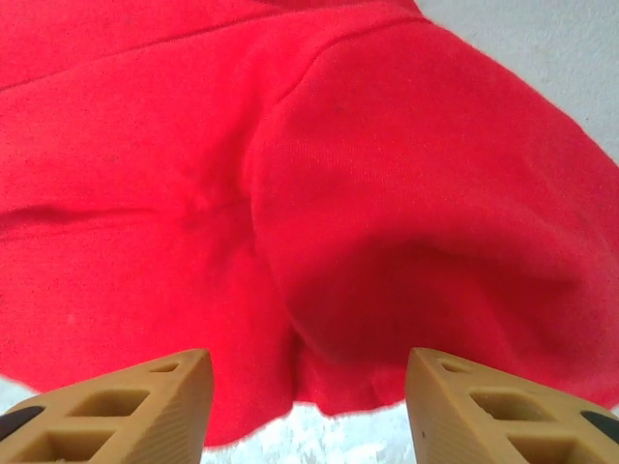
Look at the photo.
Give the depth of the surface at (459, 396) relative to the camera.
0.068 m
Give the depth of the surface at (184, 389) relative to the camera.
0.075 m
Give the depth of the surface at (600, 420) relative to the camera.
0.061 m
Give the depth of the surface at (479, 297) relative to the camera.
0.105 m
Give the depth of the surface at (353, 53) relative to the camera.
0.117 m
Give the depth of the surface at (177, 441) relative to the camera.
0.072 m
